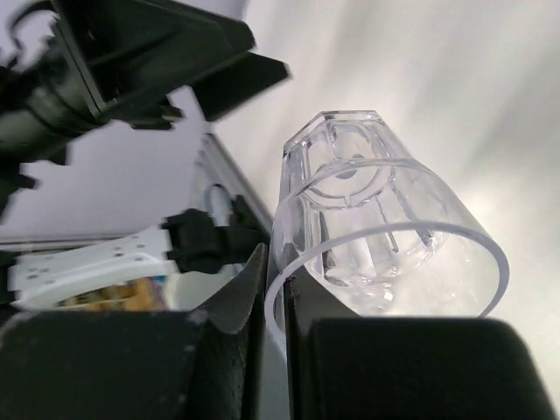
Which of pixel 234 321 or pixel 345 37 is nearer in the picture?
pixel 234 321

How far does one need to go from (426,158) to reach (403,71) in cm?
9.2

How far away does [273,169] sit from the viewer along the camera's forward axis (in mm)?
533

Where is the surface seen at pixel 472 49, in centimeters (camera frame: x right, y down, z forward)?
(15.7, -13.2, 27.9)

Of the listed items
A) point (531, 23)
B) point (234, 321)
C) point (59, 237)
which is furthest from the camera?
point (59, 237)

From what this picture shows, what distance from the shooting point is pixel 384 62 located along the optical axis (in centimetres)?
35.4

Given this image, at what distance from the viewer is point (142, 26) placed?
166 mm

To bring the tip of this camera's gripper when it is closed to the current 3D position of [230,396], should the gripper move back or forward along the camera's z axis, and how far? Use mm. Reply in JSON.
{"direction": "back", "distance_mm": 89}

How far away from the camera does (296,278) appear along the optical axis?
10.4 cm

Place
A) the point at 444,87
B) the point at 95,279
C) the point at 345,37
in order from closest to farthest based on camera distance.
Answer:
the point at 444,87, the point at 345,37, the point at 95,279

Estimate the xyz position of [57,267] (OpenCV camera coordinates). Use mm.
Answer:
(-291, 75, 440)

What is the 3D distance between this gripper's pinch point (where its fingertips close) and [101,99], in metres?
0.11

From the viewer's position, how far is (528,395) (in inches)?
1.16

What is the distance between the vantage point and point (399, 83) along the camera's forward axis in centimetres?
33.9

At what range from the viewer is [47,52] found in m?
0.21

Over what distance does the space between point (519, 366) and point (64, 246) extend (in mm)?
878

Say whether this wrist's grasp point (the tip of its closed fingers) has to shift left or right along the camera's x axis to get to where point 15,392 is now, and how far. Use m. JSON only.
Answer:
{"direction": "left", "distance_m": 0.021}

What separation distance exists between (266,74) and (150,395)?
0.836 ft

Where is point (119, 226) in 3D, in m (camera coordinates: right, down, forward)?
(-0.380, 0.039, 0.800)

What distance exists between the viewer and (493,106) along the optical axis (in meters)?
0.27

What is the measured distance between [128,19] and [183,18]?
0.095ft

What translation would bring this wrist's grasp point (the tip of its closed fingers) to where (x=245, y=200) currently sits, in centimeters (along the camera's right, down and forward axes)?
(-5.9, -3.3, 44.0)

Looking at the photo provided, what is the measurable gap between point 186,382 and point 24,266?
20.23 inches

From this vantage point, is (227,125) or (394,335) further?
(227,125)

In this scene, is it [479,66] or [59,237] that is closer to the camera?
[479,66]

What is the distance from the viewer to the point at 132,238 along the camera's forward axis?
47.1 cm

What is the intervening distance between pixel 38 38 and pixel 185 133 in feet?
0.96
